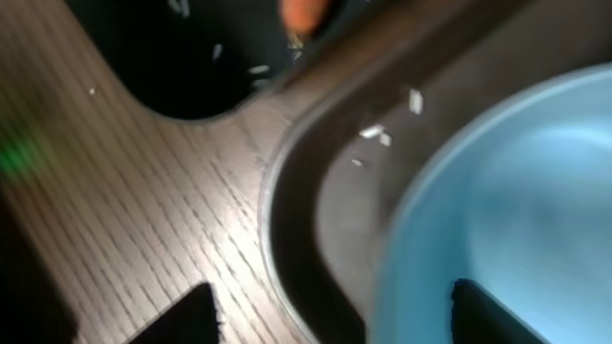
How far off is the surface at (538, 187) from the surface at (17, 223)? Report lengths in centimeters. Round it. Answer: 20 centimeters
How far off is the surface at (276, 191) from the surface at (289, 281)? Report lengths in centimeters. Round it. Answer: 3 centimeters
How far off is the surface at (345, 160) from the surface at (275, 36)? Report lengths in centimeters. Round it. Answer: 5 centimeters
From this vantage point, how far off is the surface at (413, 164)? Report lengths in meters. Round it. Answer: 0.15 meters
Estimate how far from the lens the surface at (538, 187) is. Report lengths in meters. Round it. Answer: 0.14 meters
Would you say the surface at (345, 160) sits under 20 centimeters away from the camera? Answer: yes
